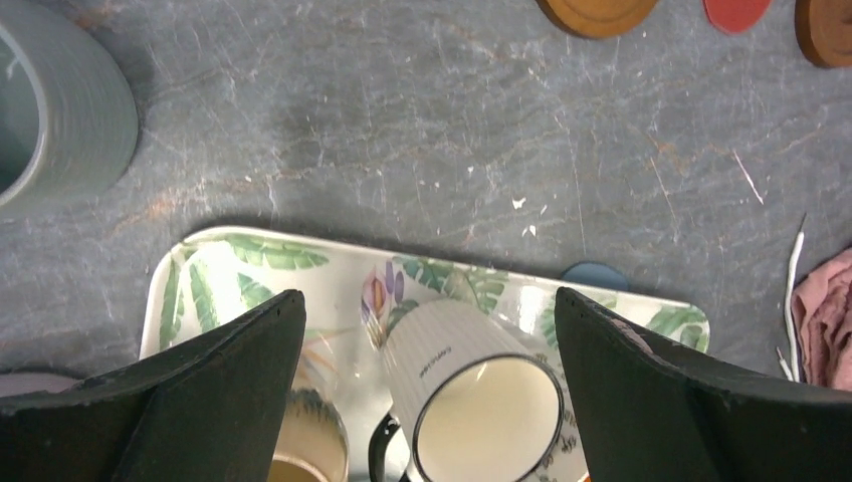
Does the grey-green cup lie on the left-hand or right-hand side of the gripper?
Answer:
left
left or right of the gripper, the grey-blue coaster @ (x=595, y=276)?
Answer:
right
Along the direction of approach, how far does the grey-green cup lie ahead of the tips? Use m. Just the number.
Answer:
0.057
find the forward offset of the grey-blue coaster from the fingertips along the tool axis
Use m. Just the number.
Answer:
0.124
